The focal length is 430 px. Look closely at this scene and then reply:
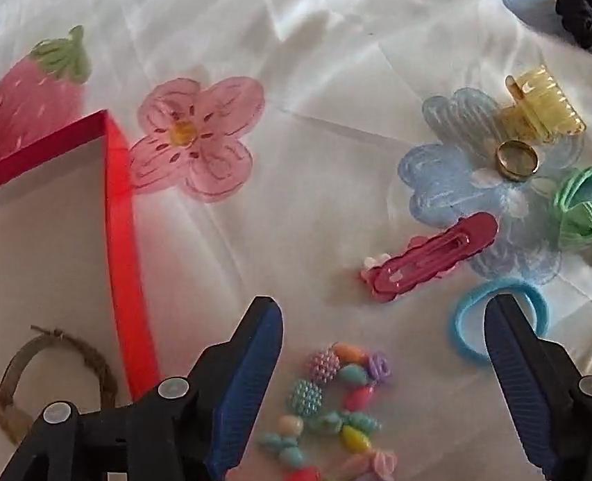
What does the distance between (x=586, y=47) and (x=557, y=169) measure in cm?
10.0

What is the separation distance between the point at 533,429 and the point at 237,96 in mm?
186

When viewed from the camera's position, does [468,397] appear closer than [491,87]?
Yes

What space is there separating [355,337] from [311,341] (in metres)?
0.016

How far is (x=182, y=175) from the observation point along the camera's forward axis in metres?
0.190

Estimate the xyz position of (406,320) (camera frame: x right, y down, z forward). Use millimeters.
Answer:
(39, 29, 149)

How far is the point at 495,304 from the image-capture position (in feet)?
0.318

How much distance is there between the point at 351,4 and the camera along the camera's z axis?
221 millimetres

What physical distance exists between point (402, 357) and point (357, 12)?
0.185m

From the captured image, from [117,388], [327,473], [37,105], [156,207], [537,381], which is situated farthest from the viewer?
[37,105]

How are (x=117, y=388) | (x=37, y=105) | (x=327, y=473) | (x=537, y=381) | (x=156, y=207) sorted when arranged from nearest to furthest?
(x=537, y=381) → (x=327, y=473) → (x=117, y=388) → (x=156, y=207) → (x=37, y=105)

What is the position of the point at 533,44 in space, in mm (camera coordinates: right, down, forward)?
(131, -111, 197)

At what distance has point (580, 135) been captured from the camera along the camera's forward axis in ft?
0.575

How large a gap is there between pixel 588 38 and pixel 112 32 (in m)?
0.297

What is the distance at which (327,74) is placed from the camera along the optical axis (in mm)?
199

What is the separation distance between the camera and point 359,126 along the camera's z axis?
18.7 centimetres

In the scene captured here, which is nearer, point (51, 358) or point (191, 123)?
point (51, 358)

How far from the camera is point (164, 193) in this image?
18.6cm

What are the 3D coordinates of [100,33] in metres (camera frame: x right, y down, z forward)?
(-0.133, -0.125, 0.233)

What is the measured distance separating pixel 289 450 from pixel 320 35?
0.643 ft

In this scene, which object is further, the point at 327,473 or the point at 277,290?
the point at 277,290

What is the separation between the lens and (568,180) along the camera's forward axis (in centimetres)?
16.6

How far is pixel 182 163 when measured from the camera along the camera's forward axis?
0.192 m
